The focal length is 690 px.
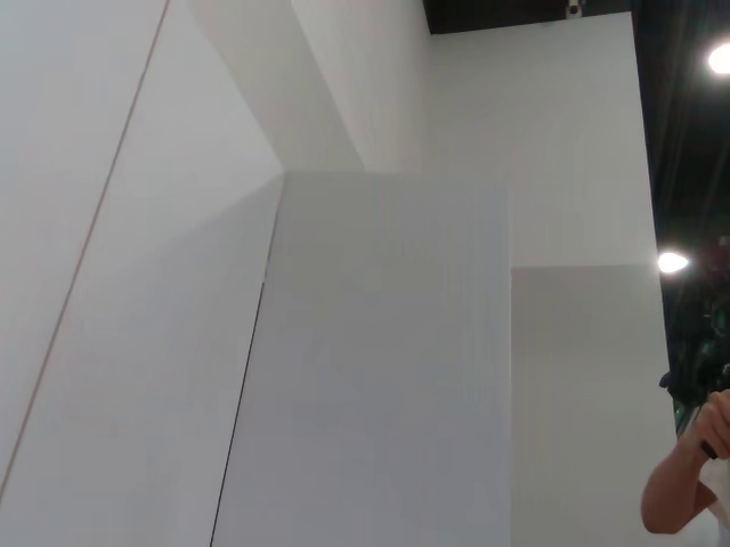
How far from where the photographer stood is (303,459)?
974 millimetres

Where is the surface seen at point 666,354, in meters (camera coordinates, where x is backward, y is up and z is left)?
(-1.892, -0.211, -0.834)

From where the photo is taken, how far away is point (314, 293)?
1.099 m

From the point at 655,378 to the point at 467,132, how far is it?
3.438ft

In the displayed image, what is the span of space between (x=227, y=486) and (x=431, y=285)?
0.420 m

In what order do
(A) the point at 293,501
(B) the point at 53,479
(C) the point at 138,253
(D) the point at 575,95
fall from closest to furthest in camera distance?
(B) the point at 53,479
(C) the point at 138,253
(A) the point at 293,501
(D) the point at 575,95

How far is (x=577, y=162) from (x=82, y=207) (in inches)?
73.53

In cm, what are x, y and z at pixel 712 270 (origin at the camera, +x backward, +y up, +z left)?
(-444.4, 4.0, -224.6)

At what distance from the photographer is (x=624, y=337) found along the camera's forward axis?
6.349 ft

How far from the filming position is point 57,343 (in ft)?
2.185

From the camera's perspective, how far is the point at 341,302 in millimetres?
1085

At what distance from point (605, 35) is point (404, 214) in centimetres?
175.5

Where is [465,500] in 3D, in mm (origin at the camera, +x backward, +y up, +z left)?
(-911, -293, -141)

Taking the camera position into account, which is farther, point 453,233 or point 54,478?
point 453,233

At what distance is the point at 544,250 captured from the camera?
6.991 ft

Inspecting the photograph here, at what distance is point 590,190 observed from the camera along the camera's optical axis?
86.50 inches

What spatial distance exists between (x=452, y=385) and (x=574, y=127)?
1610 millimetres

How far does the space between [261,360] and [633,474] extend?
1.159 meters

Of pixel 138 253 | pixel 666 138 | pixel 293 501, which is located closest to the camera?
pixel 138 253

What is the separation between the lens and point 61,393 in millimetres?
669

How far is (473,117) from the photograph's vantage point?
2.460m

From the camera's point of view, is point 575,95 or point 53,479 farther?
point 575,95

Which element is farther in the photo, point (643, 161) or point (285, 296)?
point (643, 161)
